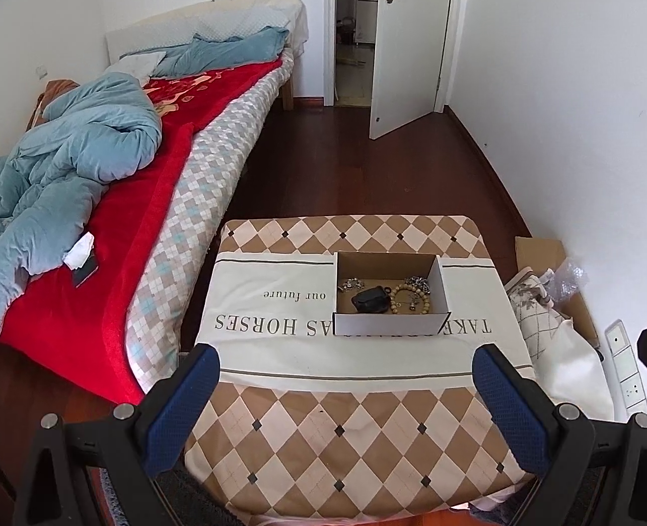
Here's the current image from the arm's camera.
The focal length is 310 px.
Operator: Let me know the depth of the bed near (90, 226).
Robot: 60.8 cm
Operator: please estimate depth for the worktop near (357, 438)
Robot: 38.7 cm
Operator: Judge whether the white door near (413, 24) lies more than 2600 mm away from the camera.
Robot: no
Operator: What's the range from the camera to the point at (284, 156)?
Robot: 167.1 cm
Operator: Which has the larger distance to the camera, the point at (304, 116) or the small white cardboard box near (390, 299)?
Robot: the point at (304, 116)
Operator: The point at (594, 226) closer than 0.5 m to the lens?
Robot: no
